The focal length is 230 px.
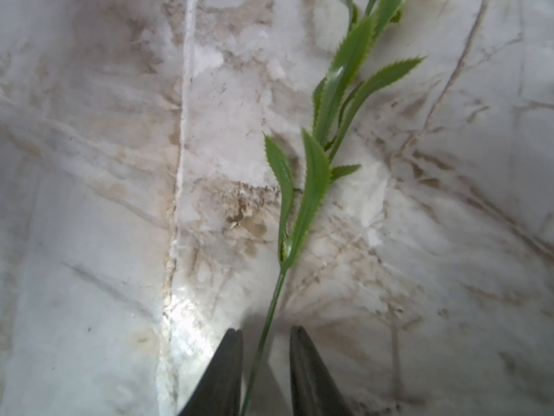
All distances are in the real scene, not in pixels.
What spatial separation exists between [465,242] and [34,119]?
0.738ft

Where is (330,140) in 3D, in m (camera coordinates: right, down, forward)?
(0.024, -0.029, 0.107)

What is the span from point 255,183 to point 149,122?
6.5cm

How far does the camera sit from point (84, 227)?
11.4 cm

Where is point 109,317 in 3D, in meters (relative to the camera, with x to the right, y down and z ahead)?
(-0.079, 0.048, 0.106)

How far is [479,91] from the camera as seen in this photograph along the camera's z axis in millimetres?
107

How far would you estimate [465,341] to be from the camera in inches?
3.70

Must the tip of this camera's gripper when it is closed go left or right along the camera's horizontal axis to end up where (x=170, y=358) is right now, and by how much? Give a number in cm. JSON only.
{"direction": "left", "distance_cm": 4.4}

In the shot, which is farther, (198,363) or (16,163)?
(16,163)

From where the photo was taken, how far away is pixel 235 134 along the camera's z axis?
0.114 meters

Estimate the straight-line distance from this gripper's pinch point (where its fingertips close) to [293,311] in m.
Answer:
0.015

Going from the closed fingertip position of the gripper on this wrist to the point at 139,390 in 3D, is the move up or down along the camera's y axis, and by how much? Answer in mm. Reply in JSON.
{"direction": "down", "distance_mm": 25}

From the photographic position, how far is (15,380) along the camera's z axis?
4.17 inches

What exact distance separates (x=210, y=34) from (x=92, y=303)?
0.464 ft

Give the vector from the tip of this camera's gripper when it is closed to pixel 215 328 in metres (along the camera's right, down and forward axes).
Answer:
(-0.023, -0.001, 0.006)

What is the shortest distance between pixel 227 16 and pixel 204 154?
0.072 m

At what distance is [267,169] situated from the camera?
0.361 feet

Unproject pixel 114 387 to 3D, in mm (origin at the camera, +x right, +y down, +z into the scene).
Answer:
(-74, 75, 102)

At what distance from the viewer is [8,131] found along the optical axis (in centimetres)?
12.6

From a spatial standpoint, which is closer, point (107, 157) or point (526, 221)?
point (526, 221)

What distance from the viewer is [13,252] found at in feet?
0.379

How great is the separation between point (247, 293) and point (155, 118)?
95mm

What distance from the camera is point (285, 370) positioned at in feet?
0.319

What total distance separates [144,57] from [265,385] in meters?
0.164

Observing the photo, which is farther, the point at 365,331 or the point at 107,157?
the point at 107,157
